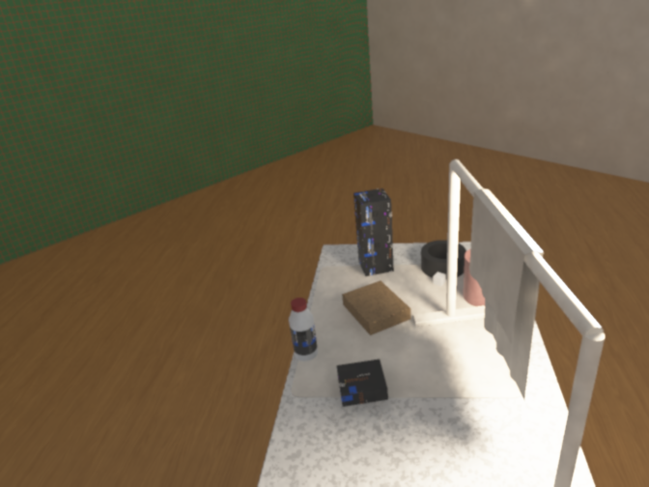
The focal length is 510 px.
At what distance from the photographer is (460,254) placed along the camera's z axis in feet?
3.97

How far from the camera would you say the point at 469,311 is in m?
1.07

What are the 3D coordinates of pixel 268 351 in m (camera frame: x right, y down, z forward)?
(-0.261, 0.512, 2.419)

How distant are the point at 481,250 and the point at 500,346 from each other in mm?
171

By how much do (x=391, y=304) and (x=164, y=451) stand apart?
1.34 metres

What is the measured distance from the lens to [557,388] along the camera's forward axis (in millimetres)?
881

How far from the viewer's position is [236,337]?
253.5cm

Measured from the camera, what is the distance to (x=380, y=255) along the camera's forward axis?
123.3 centimetres

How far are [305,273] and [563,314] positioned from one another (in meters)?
1.41

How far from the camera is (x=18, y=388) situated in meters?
2.38

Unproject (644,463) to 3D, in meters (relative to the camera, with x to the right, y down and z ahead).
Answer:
(1.112, 0.764, 1.690)

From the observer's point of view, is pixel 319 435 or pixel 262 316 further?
pixel 262 316

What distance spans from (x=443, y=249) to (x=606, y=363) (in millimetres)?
1331

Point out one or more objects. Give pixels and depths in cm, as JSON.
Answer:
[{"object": "bottle", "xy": [302, 330], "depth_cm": 97.6}, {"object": "box", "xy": [374, 231], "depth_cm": 119.8}]

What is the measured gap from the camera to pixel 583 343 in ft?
1.60

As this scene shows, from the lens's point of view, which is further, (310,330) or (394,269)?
(394,269)

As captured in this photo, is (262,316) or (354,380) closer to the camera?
(354,380)

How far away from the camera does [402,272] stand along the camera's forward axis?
125.7 cm
